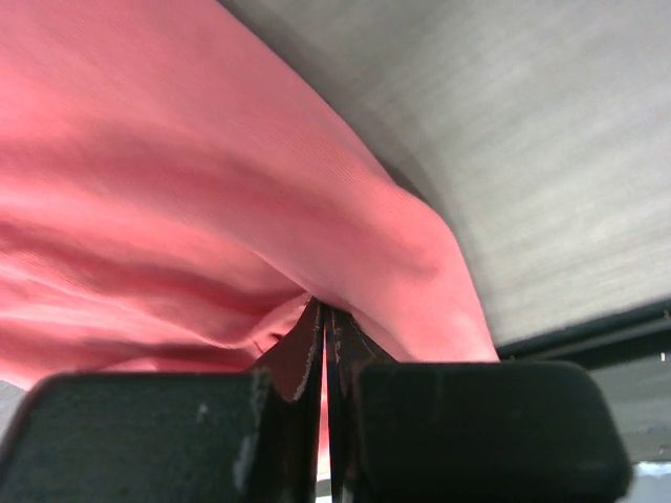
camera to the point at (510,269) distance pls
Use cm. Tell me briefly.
The z-distance from the camera to the point at (510,269) is 14.3 cm.
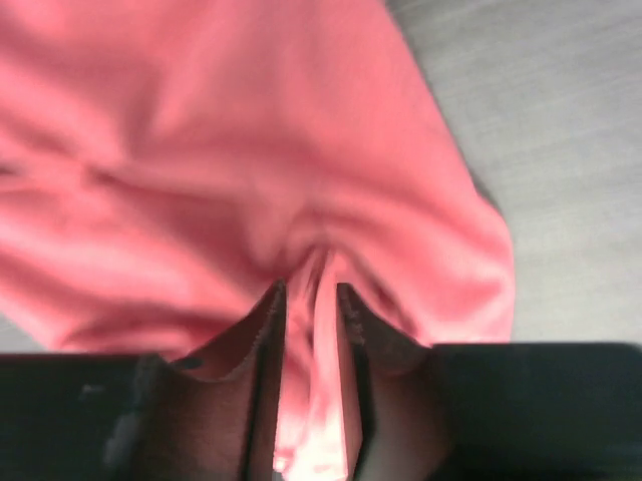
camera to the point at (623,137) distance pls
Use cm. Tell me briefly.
The z-distance from the camera to the point at (623,137) is 12.4 cm.
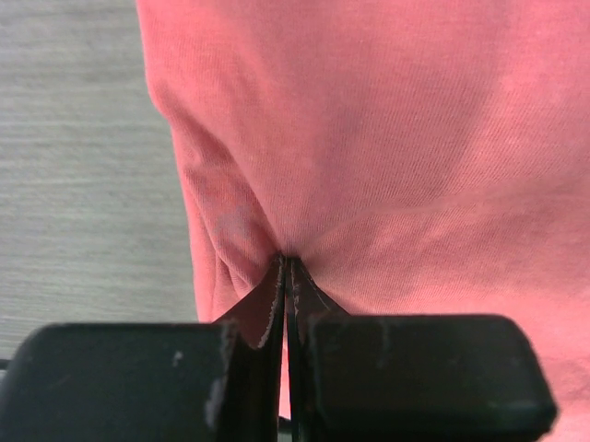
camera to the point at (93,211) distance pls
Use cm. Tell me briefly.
The z-distance from the camera to the point at (93,211) is 15.7 cm.
